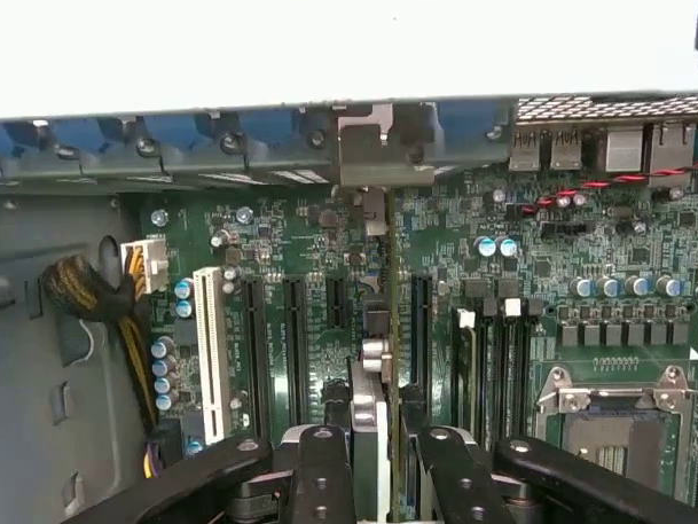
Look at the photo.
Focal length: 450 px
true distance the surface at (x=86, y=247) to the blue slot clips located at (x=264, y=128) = 13.3 cm
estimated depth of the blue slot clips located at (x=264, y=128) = 9.2 cm
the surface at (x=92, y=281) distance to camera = 15.9 cm
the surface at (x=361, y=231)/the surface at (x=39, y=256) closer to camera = the surface at (x=39, y=256)
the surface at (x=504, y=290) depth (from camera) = 21.3 cm
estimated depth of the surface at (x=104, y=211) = 19.9 cm
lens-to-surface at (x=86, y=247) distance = 18.6 cm
